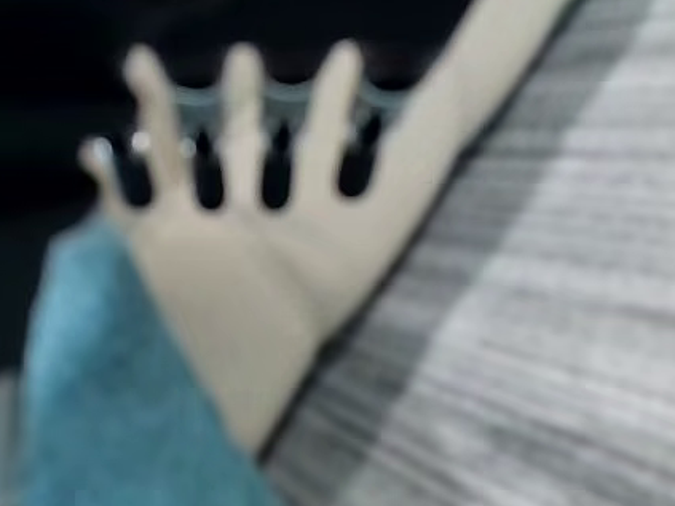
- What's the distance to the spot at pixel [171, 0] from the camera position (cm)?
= 6.1
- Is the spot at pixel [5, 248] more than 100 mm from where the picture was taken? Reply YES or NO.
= NO.
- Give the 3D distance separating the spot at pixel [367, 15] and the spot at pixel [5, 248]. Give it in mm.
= 63
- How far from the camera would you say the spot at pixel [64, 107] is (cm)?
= 5.8
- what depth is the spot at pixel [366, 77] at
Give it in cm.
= 10.4
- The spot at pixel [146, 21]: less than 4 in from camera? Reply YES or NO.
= YES.
